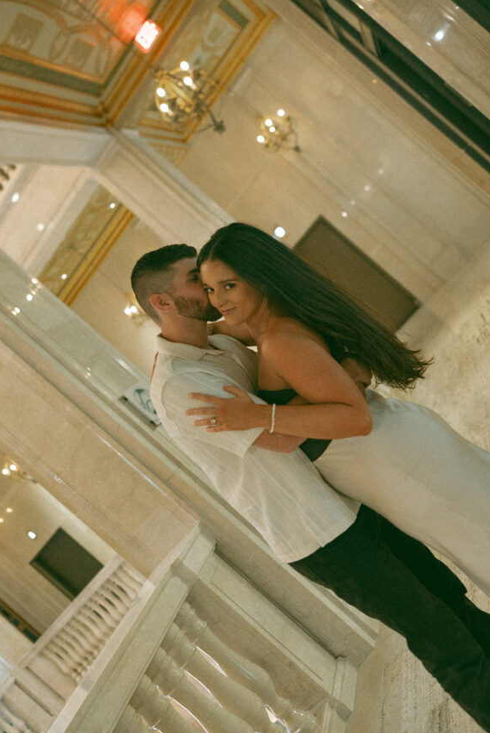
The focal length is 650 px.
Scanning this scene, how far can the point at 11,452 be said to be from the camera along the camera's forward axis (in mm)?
3560

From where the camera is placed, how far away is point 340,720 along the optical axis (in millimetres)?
2913

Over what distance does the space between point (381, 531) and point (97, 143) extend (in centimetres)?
536

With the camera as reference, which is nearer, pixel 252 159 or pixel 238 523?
pixel 238 523

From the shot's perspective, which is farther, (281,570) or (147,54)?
(147,54)

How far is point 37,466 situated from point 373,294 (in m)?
5.42

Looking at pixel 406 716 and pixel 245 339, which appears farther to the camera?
pixel 406 716

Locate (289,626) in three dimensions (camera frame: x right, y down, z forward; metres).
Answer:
(0.22, 1.27, 3.15)

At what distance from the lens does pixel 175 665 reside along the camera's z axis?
2602 millimetres

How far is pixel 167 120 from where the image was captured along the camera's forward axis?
760cm

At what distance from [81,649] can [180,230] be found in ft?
13.4

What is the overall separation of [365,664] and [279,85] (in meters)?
6.82

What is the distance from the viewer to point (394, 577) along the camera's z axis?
178cm

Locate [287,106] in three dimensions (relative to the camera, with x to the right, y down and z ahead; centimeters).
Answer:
(52, -318, 800)

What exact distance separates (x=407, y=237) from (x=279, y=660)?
5768 mm

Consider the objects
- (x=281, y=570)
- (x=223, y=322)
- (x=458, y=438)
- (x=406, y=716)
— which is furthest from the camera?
(x=281, y=570)

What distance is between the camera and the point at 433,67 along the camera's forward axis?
9.89ft

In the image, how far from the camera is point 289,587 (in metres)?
3.24

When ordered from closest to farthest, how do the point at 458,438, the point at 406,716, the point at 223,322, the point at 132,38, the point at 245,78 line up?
the point at 458,438 → the point at 223,322 → the point at 406,716 → the point at 132,38 → the point at 245,78

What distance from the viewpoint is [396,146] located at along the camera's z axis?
24.5 ft

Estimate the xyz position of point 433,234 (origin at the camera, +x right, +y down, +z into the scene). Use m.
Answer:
(2.17, -1.52, 7.55)

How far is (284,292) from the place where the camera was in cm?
168

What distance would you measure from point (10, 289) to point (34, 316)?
0.72ft
